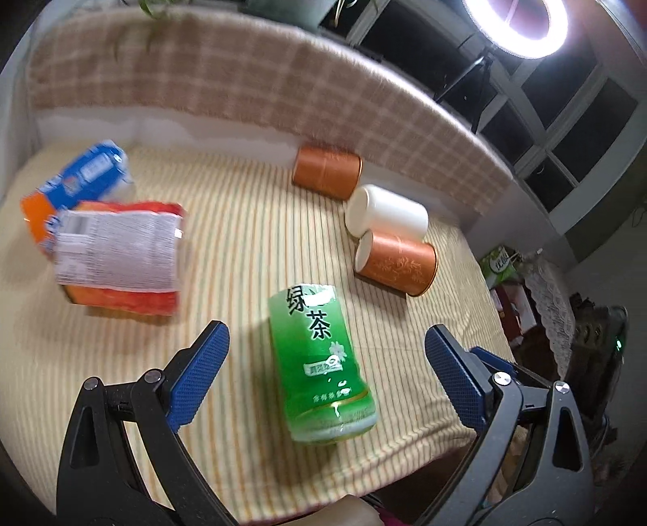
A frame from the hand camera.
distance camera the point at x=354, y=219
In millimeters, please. 321 mm.
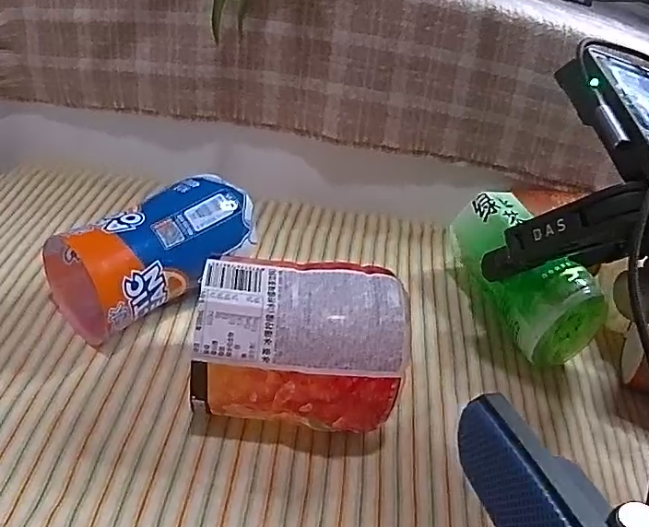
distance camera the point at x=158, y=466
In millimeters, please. 252 mm.
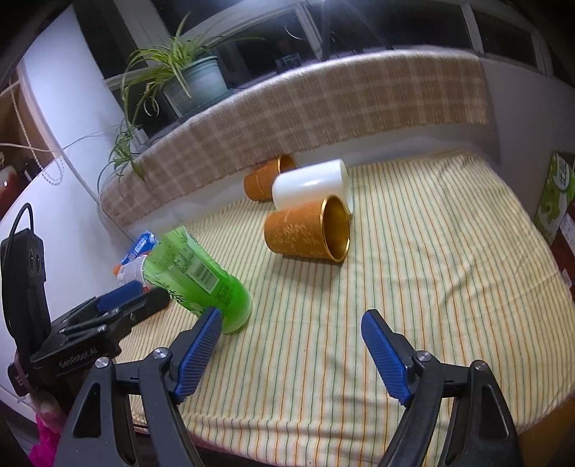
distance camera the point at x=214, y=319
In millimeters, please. 104 mm.
